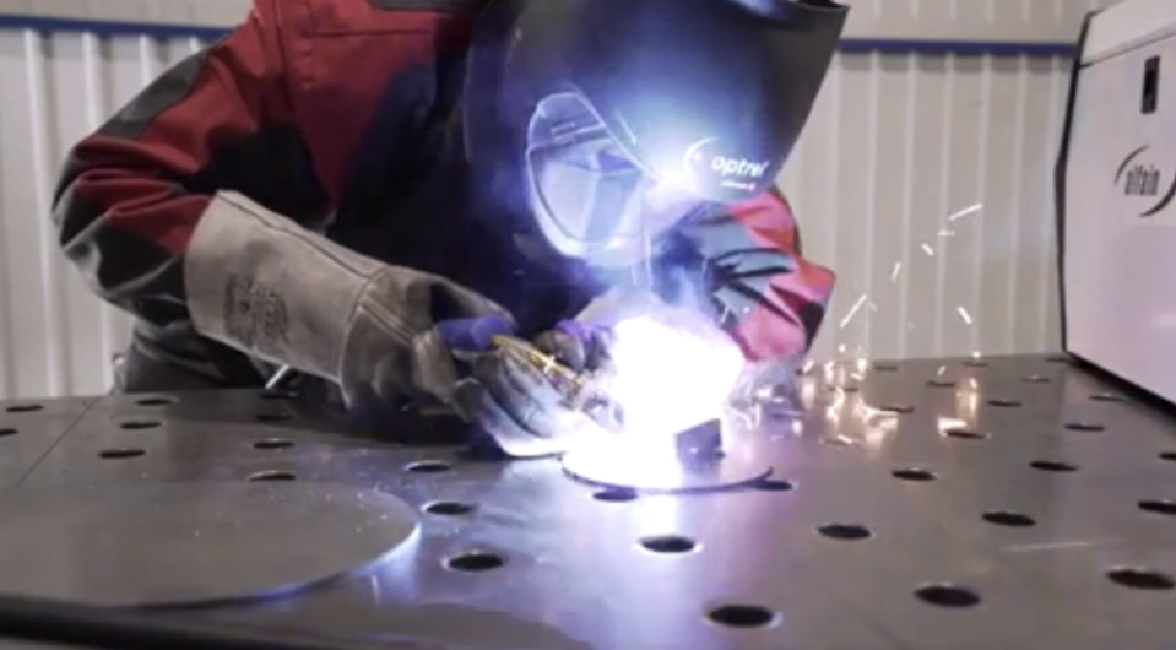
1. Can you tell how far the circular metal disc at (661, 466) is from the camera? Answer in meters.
1.202 meters
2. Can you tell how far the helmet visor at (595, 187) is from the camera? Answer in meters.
1.312 meters
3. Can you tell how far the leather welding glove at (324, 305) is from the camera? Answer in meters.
1.334 meters
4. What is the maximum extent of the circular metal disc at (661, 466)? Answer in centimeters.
13.8 centimeters
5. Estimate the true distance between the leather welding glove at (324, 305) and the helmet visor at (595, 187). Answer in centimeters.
22.2 centimeters
